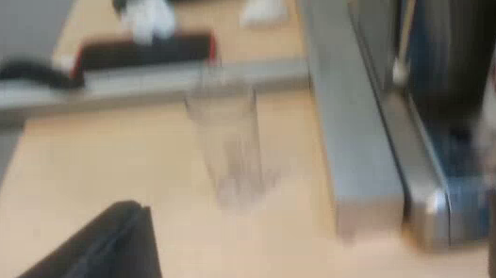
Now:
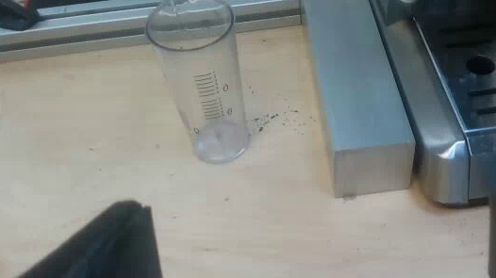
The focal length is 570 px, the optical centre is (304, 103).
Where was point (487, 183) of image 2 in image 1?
[466, 233]
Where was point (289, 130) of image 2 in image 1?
[297, 184]
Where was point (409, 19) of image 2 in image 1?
[403, 93]
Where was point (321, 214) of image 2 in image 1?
[324, 256]
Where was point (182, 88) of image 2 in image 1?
[213, 143]
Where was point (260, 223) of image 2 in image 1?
[272, 263]
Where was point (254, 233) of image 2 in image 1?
[266, 270]
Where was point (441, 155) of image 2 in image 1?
[427, 207]
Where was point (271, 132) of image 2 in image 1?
[282, 181]
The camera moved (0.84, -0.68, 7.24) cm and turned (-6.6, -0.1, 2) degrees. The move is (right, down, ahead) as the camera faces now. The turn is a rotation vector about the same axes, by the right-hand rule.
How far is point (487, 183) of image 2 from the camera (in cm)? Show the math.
Match in image 1: (466, 233)
Lens distortion: small
Without the rotation = (466, 233) rotated by (6.6, 0.1, -2) degrees = (467, 160)
Shift in y = 160 - 183 = -23 px
Pixels from centre = 160 - 103 = 57 px
Depth = (focal length * move down - pixels from centre * move ahead) / shift = (570 * (-0.68) - 57 * 7.24) / (-23) = (-387.6 - 412.68) / (-23) = -800.28 / (-23) = 34.8 cm
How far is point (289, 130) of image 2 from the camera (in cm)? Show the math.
Match in image 1: (297, 184)
Lens distortion: small
Without the rotation = (297, 184) rotated by (6.6, 0.1, -2) degrees = (300, 118)
Shift in y = 118 - 130 = -12 px
Pixels from centre = 118 - 103 = 15 px
Depth = (focal length * move down - pixels from centre * move ahead) / shift = (570 * (-0.68) - 15 * 7.24) / (-12) = (-387.6 - 108.6) / (-12) = -496.2 / (-12) = 41.4 cm
